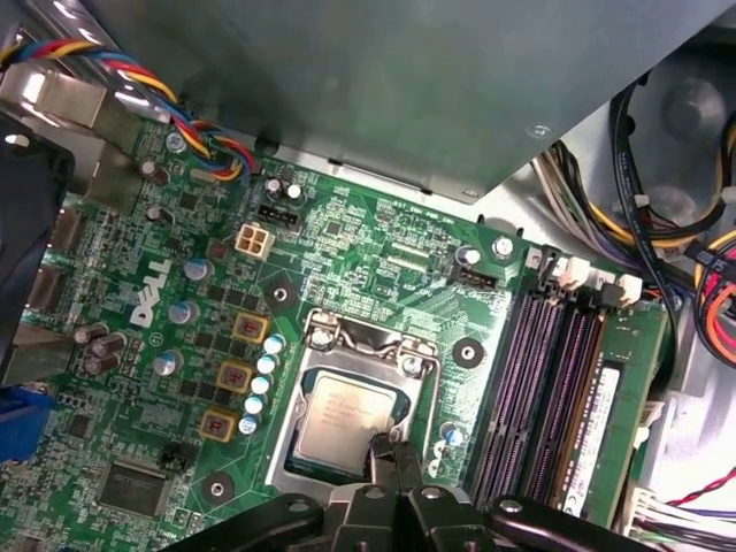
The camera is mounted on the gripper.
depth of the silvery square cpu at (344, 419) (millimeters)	167
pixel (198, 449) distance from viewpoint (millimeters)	169
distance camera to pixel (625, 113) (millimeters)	185
